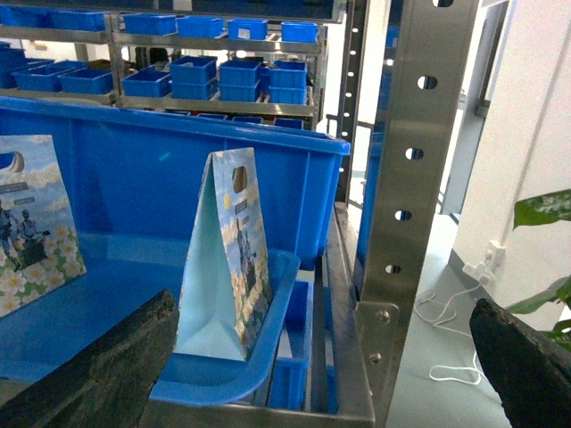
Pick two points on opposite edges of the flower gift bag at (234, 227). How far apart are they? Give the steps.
Real size ≈ 17.0 cm
Endpoints: (218, 357), (244, 149)
Apparent size = √((244 − 218)² + (357 − 149)²) = 210 px
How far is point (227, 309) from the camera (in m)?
0.262
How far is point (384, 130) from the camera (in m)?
0.262
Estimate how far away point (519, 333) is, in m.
0.082
